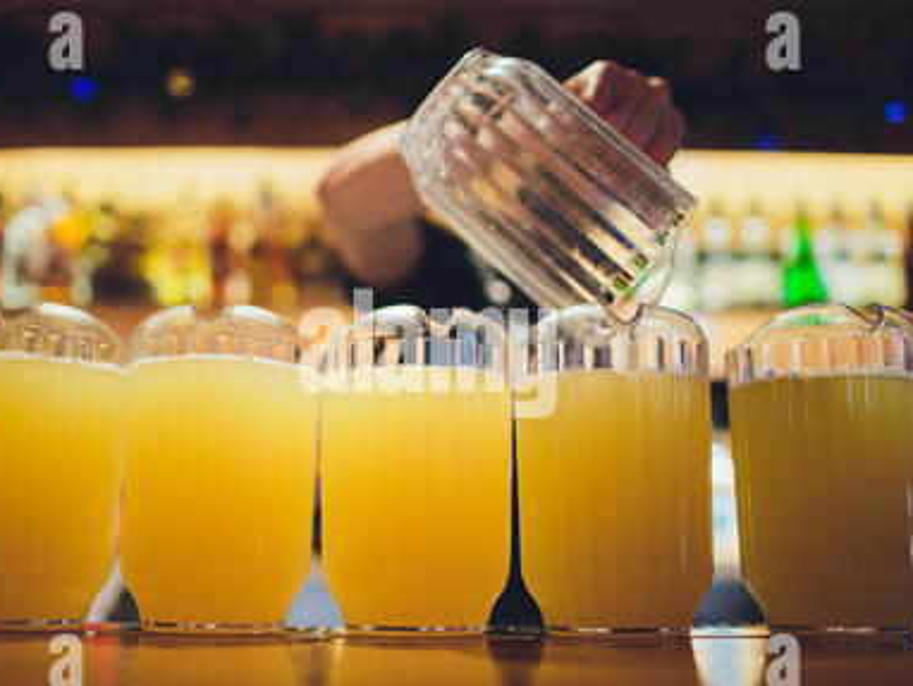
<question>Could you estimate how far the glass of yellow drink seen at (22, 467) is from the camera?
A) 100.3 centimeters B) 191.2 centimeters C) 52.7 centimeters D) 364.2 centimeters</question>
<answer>A</answer>
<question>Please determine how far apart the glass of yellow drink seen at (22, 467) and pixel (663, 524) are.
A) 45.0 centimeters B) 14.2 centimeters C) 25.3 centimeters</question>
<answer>A</answer>
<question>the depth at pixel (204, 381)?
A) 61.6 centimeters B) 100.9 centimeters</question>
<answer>B</answer>
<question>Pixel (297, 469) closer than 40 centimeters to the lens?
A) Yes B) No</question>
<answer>B</answer>
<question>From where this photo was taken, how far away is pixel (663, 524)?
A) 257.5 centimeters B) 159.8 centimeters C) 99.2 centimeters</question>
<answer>C</answer>
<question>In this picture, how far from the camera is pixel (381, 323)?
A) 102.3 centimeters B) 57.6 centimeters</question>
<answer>A</answer>
